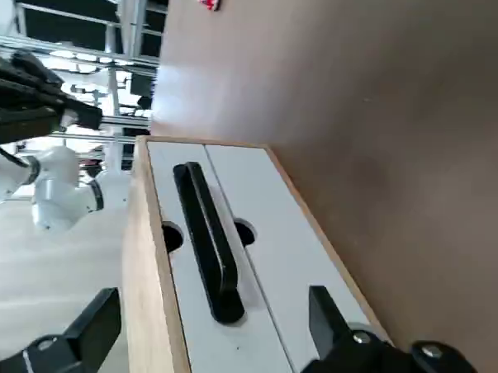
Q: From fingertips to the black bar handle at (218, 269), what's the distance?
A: Roughly 13.9 centimetres.
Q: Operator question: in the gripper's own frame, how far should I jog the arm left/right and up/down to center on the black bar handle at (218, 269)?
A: 0.7 centimetres left, 4.6 centimetres down.
